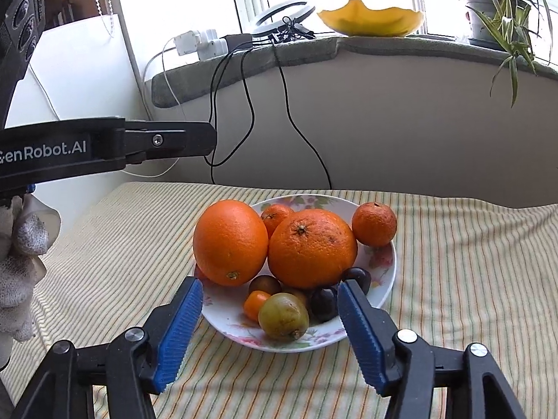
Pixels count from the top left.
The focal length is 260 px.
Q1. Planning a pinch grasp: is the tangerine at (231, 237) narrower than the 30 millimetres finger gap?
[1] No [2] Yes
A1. [1] No

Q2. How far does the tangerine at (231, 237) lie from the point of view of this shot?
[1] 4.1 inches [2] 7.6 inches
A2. [2] 7.6 inches

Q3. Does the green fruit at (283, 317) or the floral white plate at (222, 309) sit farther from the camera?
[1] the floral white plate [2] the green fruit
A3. [1] the floral white plate

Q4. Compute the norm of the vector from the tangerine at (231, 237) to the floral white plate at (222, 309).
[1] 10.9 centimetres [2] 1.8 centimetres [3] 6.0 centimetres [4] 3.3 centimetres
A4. [3] 6.0 centimetres

